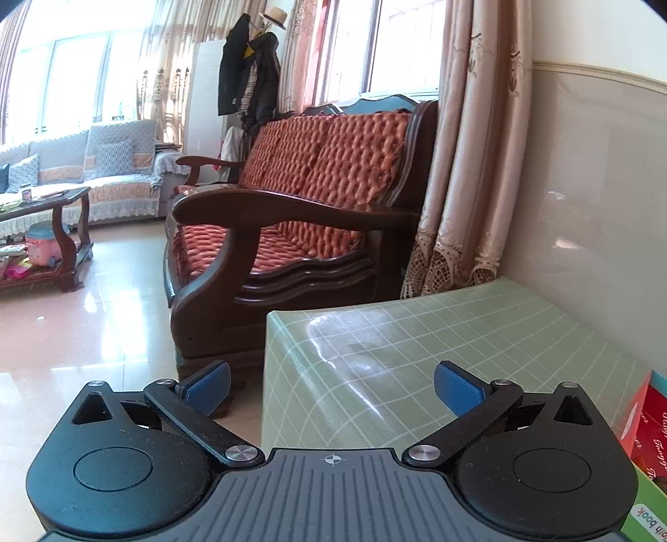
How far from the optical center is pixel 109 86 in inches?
77.01

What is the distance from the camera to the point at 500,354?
0.341 m

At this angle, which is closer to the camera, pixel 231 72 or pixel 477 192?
pixel 477 192

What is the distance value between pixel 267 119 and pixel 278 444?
1.908m

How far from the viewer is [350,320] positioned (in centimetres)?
36.6

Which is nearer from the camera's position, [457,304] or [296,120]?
[457,304]

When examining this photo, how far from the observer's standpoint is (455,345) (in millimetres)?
348

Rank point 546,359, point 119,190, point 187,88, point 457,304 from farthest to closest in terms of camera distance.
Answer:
point 187,88 → point 119,190 → point 457,304 → point 546,359

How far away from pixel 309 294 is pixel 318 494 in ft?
2.163

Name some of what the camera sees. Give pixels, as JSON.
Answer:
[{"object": "red box", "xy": [643, 421]}]

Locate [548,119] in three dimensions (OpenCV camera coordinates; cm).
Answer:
(47.0, -37.3, 48.6)

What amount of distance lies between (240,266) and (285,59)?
1.696m

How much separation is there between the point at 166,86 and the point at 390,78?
2481mm

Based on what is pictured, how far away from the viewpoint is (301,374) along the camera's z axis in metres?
0.290

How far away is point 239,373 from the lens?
693mm

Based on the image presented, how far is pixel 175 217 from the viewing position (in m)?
0.467

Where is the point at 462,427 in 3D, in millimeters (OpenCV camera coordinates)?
(33, 35, 70)

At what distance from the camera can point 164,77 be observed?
86.50 inches
